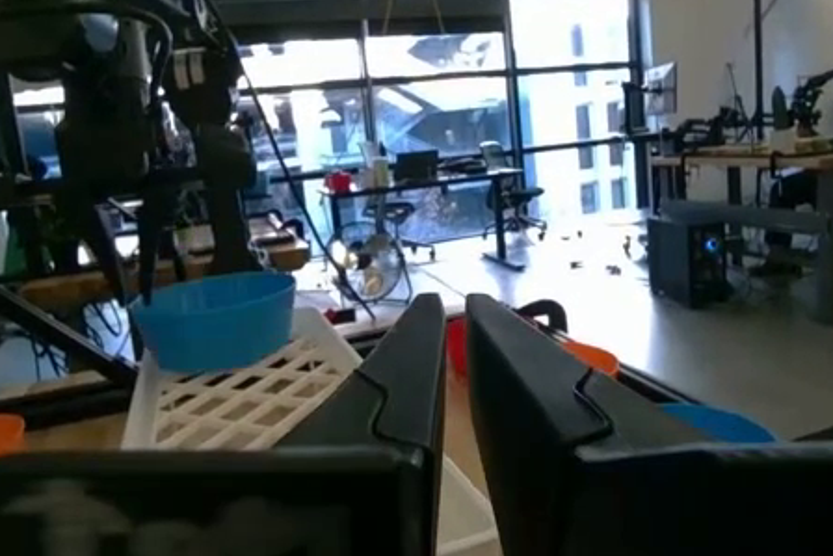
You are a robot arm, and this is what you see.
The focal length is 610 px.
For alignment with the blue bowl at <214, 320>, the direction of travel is left.
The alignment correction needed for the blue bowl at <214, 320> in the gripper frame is 5.4 in left and 5.7 in down.
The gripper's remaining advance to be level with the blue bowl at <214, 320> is 10.0 in.
